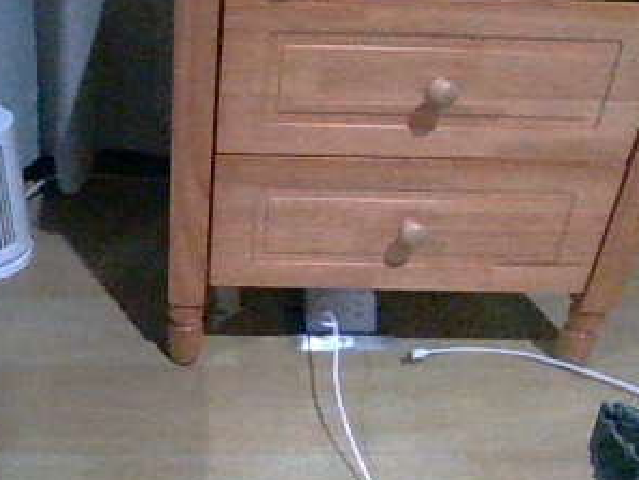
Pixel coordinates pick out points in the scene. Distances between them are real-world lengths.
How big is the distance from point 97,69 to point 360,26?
1.544ft

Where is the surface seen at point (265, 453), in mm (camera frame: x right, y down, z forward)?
(-53, 204, 824)

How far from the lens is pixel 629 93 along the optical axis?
808mm

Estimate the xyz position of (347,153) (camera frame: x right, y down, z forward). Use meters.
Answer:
(0.023, -0.079, 0.800)

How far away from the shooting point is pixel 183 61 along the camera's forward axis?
0.73 meters

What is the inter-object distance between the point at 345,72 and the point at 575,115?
212 mm

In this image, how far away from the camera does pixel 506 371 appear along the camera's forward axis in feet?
3.14

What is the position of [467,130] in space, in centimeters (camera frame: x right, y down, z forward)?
(13.0, -9.9, 80.5)

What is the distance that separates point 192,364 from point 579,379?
1.343 feet

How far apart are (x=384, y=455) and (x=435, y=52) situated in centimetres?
37.4

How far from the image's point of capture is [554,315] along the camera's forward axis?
3.416 ft

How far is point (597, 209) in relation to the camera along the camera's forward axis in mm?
862

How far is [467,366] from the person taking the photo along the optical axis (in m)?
0.95

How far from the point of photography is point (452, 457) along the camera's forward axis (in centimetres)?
84.3

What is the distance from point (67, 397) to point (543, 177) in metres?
0.51

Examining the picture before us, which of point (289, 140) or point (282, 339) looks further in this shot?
point (282, 339)

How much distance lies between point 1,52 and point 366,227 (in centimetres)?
50.7

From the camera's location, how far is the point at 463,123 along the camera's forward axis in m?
0.80

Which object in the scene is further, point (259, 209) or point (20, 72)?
point (20, 72)

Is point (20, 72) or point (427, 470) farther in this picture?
point (20, 72)

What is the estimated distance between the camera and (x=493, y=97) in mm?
794
